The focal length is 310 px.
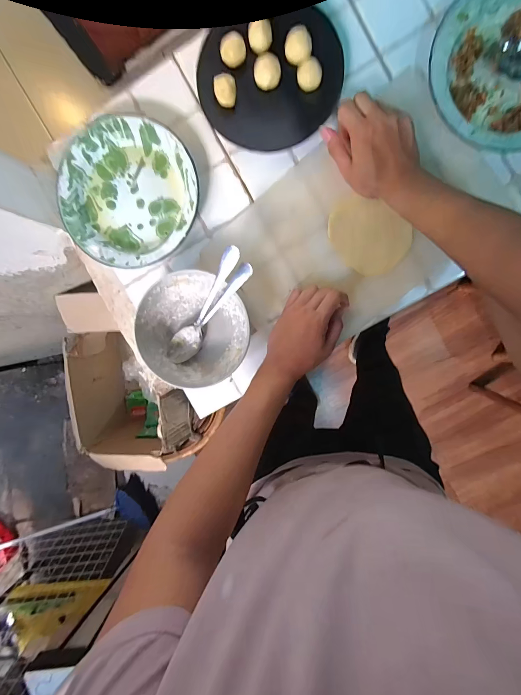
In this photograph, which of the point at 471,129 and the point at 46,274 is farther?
the point at 46,274

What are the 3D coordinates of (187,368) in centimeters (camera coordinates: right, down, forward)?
(-11.5, 3.4, 49.3)

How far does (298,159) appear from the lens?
0.466m

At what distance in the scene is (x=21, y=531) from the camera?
1.579 m

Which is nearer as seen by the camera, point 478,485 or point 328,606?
point 328,606

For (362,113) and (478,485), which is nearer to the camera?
(362,113)

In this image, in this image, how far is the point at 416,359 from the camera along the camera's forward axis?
4.510 ft

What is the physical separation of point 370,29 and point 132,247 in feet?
1.508

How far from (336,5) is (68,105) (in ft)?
4.829

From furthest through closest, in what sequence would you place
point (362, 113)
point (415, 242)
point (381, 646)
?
point (415, 242) > point (362, 113) > point (381, 646)

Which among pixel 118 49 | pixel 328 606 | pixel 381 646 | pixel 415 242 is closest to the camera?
pixel 381 646

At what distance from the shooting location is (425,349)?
136.5 cm

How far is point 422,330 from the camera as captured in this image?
4.401 ft

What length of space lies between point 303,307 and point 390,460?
282 mm

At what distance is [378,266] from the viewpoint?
0.467m

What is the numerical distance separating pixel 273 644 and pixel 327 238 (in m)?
0.456

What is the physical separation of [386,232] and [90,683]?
0.548 metres

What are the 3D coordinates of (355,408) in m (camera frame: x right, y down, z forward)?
(0.290, 0.186, 0.956)

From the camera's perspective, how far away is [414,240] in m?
0.459

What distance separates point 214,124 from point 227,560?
0.561m

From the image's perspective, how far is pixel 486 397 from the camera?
129.9 centimetres

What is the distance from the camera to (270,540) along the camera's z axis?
0.290 meters

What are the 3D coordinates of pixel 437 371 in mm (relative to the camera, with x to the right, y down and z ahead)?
(779, 104, 1381)
